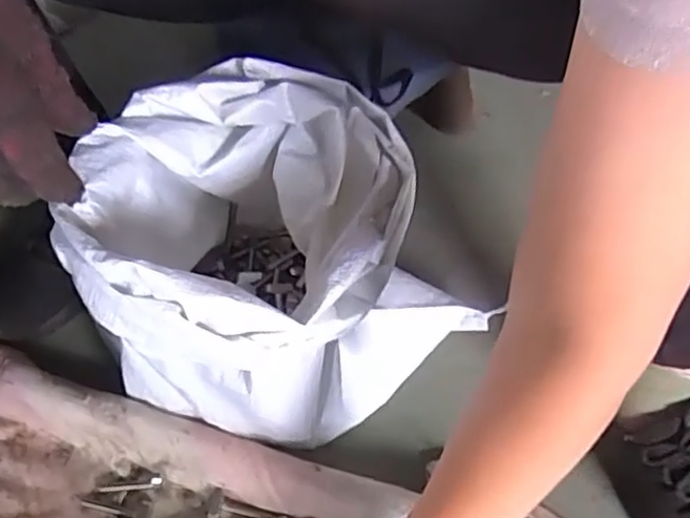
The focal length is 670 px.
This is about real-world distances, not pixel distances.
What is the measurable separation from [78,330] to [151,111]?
25.3 cm

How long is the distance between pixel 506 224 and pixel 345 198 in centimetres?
27.1

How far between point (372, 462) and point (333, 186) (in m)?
0.24

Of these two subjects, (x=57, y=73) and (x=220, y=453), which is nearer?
(x=57, y=73)

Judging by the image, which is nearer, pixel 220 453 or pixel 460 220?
pixel 220 453

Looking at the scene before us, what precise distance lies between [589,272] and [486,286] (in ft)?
1.22

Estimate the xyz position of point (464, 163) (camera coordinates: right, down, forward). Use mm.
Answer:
(126, -102, 750)

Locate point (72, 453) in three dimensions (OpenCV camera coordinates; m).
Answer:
(-0.243, 0.173, 0.564)

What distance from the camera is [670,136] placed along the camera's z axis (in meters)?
0.27

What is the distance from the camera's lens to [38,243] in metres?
0.61

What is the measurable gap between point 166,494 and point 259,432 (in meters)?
0.10

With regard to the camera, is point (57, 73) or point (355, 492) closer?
point (57, 73)

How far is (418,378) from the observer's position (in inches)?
24.51

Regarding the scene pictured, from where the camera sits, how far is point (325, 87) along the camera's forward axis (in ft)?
1.74

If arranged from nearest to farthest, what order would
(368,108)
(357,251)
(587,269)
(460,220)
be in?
1. (587,269)
2. (357,251)
3. (368,108)
4. (460,220)

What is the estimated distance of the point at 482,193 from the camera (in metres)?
0.74

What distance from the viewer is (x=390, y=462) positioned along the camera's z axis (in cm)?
58.0

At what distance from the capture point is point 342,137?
20.15 inches

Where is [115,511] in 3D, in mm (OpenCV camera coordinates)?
(-196, 214, 539)

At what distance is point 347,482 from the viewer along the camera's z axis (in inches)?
21.19

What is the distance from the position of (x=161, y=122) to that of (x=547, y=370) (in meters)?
0.32

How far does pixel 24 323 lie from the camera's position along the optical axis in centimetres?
59.6

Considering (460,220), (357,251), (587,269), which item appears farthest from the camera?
(460,220)
